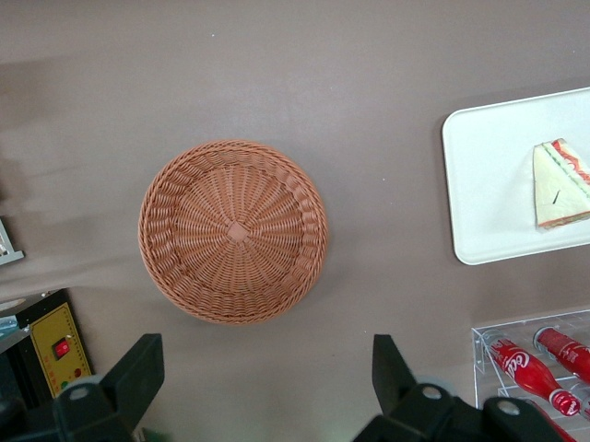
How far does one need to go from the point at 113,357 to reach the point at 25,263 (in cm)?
22.2

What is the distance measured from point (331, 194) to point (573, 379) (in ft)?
1.709

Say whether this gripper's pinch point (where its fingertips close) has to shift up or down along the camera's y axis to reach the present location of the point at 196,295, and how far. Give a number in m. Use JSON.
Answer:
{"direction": "down", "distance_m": 0.063}

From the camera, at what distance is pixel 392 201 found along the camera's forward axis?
61.0 centimetres

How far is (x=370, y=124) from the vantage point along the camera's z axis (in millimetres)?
588

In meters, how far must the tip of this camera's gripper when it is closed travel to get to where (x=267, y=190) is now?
0.440

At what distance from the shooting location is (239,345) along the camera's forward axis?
25.41 inches

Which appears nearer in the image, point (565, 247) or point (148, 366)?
point (148, 366)

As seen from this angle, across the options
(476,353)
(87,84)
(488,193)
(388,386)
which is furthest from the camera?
(476,353)

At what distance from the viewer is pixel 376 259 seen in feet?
2.055

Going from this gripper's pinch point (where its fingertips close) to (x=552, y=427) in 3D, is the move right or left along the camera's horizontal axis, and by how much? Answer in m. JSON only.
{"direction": "right", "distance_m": 0.075}

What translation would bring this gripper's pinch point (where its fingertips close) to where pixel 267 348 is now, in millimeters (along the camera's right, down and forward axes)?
(-42, 171, 485)

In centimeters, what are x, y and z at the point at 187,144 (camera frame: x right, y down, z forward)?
(-18.0, -13.4, 58.4)

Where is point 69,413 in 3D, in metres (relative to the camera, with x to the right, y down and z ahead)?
(-0.061, 0.051, 0.096)

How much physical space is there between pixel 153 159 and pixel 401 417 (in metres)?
0.583

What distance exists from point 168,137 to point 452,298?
1.855 ft

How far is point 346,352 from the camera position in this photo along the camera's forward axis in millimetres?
654

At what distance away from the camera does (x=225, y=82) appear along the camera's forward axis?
571 millimetres

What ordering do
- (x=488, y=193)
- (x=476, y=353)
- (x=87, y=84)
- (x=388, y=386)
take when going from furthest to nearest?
(x=476, y=353)
(x=488, y=193)
(x=87, y=84)
(x=388, y=386)

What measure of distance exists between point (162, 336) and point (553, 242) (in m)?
0.715

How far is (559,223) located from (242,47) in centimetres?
61.1

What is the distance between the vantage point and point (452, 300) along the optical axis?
64.3 cm

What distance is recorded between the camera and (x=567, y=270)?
0.640m

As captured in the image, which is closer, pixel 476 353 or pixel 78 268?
pixel 78 268

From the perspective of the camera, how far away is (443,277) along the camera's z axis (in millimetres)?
636

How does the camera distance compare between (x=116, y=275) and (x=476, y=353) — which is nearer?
(x=116, y=275)

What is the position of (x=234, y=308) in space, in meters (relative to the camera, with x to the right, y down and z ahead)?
(-0.104, 0.137, 0.591)
